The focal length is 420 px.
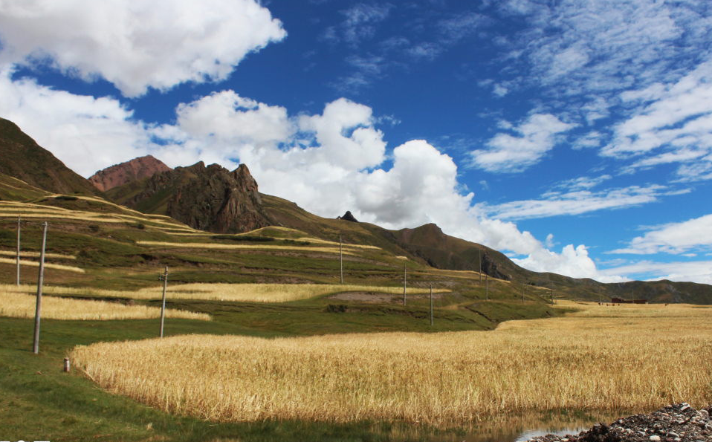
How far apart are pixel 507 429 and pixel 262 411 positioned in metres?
8.31

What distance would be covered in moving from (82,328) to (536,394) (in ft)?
125

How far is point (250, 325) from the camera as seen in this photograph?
58.8m

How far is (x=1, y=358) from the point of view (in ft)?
69.0

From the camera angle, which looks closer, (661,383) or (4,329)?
(661,383)

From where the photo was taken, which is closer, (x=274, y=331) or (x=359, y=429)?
(x=359, y=429)

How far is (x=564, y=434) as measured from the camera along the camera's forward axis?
43.3 ft

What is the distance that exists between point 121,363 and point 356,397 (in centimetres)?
1223

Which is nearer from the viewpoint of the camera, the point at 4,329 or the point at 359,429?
the point at 359,429

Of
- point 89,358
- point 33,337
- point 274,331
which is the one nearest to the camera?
point 89,358

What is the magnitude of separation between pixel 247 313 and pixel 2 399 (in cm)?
4981

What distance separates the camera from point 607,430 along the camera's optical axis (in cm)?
1038

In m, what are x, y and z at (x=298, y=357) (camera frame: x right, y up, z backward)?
(-3.27, -7.81, -24.04)

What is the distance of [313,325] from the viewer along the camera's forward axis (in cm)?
6015

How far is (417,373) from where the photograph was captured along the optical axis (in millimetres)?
19431

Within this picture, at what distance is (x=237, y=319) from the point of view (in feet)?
198

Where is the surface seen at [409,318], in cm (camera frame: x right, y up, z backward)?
(909, -1652, -7115)

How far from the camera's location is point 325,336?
166ft

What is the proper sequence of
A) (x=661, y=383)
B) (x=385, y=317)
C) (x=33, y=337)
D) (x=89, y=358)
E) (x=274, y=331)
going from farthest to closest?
(x=385, y=317)
(x=274, y=331)
(x=33, y=337)
(x=89, y=358)
(x=661, y=383)

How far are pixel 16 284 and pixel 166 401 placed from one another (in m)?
65.0

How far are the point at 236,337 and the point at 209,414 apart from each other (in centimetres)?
2652

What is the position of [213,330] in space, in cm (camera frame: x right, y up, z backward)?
(-1651, -1286, -4924)

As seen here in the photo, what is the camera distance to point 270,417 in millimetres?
14439
